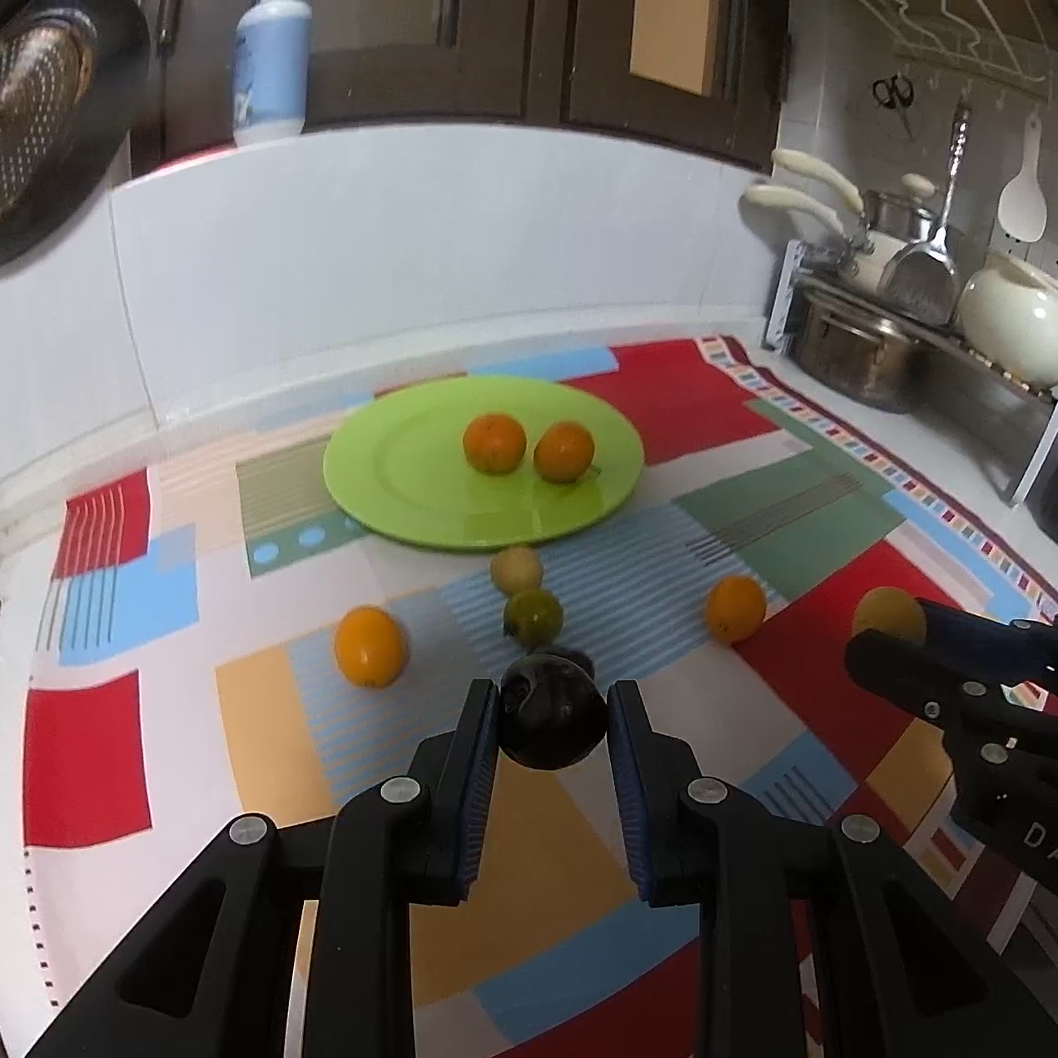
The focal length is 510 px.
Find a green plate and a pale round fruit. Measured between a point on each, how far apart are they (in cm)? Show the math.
Green plate: pixel (399, 471), depth ≈ 33.4 cm
Pale round fruit: pixel (514, 568), depth ≈ 25.3 cm
Gap across the image ≈ 10.8 cm
Depth gap = 33.4 - 25.3 = 8.1 cm
Distance = sqrt(gap across the image^2 + depth gap^2) = sqrt(10.8^2 + 8.1^2) = 13.5 cm
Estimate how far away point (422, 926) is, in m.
0.145
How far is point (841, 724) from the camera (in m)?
0.215
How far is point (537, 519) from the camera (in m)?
0.293
